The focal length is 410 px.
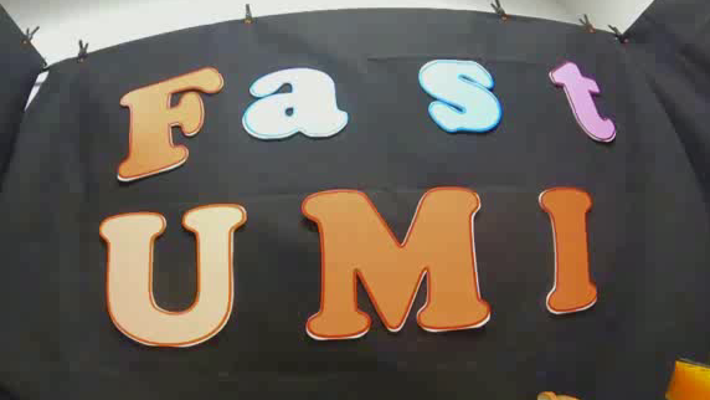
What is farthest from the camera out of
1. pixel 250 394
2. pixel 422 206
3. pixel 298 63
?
pixel 298 63

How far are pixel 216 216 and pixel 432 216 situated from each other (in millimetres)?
418

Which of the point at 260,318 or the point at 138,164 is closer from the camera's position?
the point at 260,318

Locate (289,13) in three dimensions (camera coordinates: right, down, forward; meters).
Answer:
(-0.178, -0.731, 1.213)

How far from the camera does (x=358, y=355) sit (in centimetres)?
64.1

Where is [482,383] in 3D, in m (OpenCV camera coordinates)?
(0.263, 0.375, 0.657)

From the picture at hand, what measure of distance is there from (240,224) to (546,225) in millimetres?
636

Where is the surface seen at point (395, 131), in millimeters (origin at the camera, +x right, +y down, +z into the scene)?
(94, -174, 874)

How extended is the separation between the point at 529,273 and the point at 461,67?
62.2 cm

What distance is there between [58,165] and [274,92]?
58.7 cm

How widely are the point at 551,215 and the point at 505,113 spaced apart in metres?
0.304

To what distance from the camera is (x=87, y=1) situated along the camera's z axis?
1.389 m

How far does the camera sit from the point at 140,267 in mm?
674

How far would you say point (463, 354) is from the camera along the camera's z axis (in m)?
0.666

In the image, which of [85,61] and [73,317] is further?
[85,61]

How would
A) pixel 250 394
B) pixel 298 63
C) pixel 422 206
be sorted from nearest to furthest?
pixel 250 394
pixel 422 206
pixel 298 63

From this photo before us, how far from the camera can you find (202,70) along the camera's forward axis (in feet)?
3.259

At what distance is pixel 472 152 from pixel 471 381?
1.744 feet

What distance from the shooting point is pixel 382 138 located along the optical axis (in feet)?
2.820

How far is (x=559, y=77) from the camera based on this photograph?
3.299 ft

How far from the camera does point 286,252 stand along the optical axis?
2.314ft

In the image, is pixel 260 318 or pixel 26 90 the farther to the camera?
pixel 26 90

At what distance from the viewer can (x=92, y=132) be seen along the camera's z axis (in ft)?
2.845
